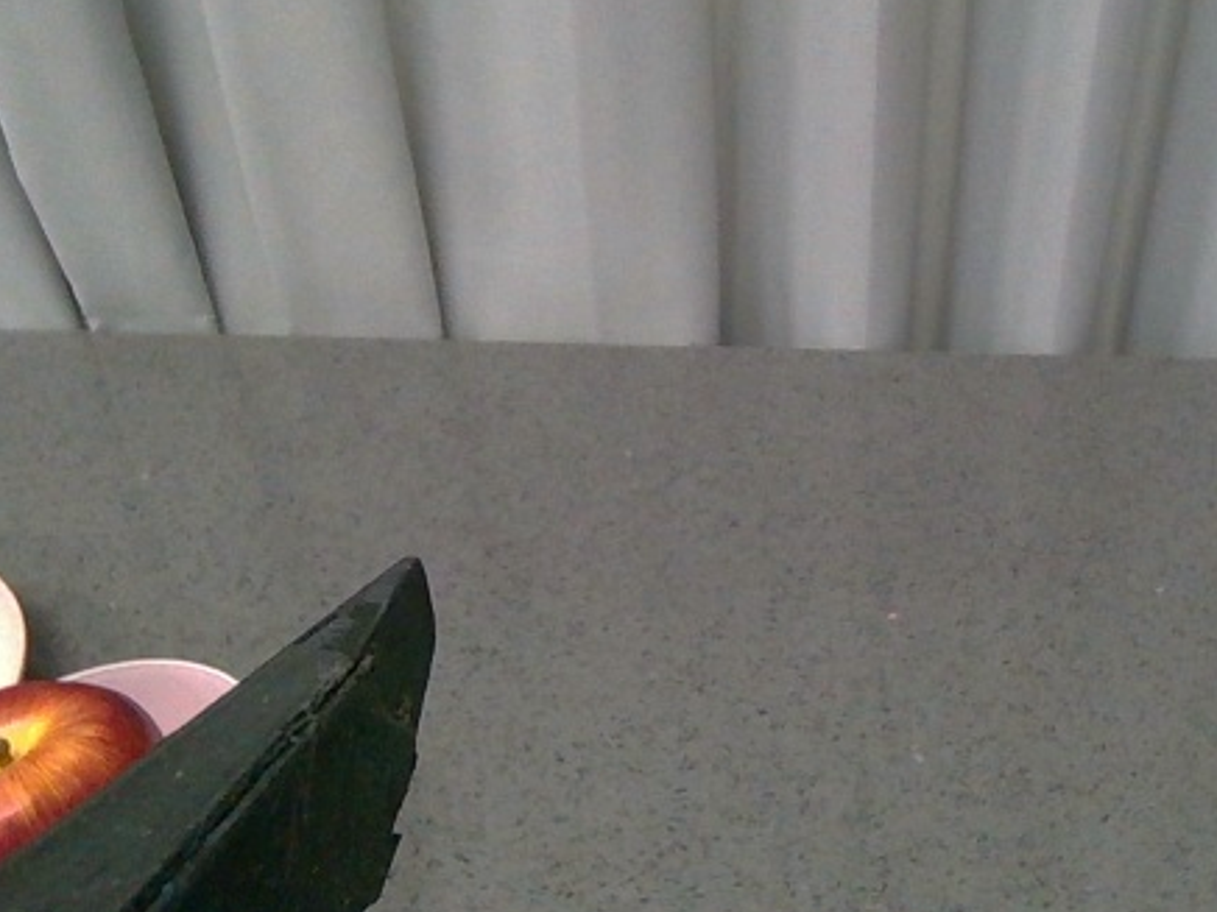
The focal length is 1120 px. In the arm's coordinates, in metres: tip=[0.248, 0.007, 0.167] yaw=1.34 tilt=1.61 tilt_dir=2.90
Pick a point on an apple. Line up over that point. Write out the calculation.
Apple: at (9, 762)
Going straight down, the gripper lands: below the picture
Offset right in the picture ≈ -0.241 m
Offset up in the picture ≈ 0.154 m
Picture right, in the arm's axes = (cos(yaw), sin(yaw)) = (cos(1.34), sin(1.34)) = (0.229, 0.973)
Picture up, in the arm's axes = (-sin(yaw), cos(yaw)) = (-0.973, 0.229)
Move = offset right × picture right + offset up × picture up = -0.241 × (0.229, 0.973) + 0.154 × (-0.973, 0.229) = (-0.205, -0.199) m
Goal = tip + move = (0.248, 0.007) + (-0.205, -0.199) = (0.043, -0.192) m
Distance to move = √((-0.205)² + (-0.199)²) = 0.286 m
Lined up before the move (within 0.02 m)? 0.286 ≥ 0.02, so no
